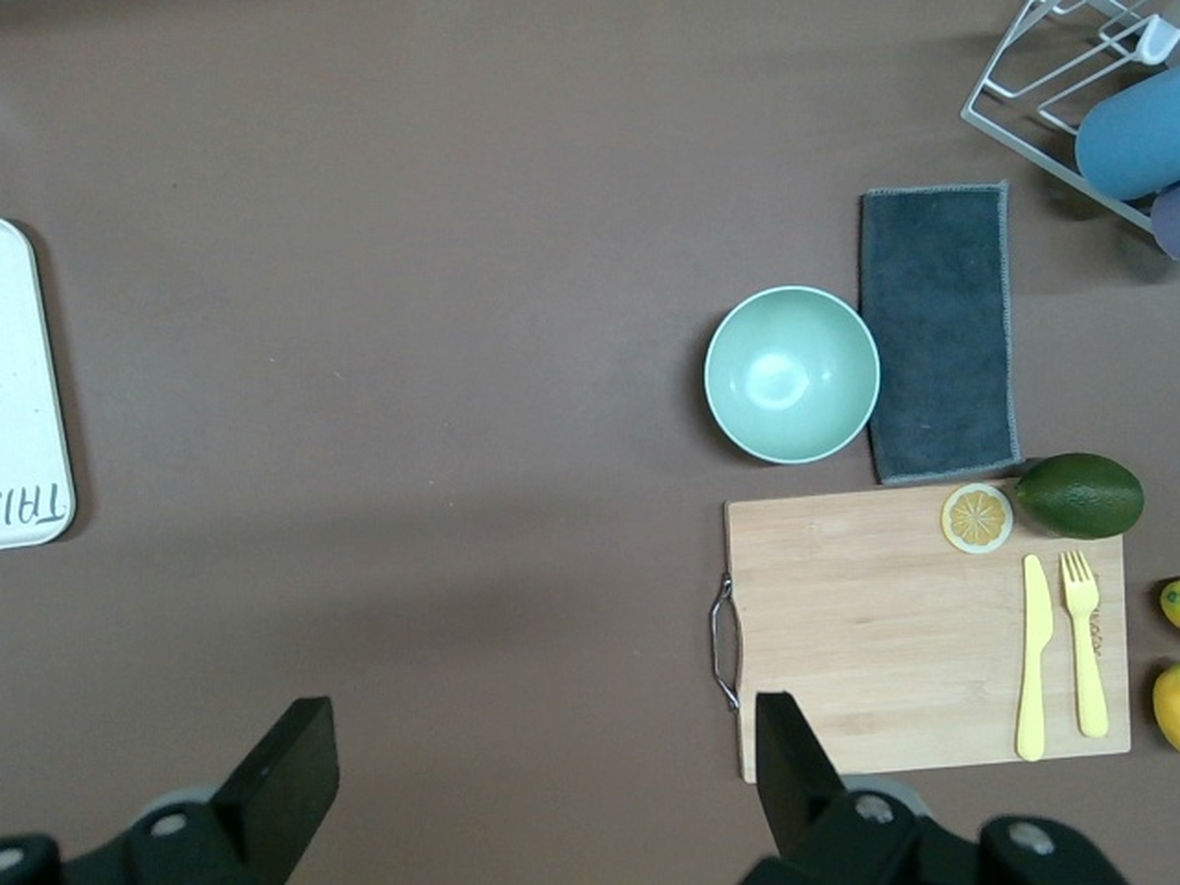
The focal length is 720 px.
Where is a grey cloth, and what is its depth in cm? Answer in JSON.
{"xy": [932, 240], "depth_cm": 58.2}
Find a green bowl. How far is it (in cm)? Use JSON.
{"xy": [793, 367], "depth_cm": 57.7}
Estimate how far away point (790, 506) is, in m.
0.58
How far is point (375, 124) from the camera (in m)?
0.57
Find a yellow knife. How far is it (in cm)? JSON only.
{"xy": [1038, 609], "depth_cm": 58.6}
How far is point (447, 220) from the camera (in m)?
0.58
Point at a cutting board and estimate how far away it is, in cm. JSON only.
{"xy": [891, 631], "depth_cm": 58.4}
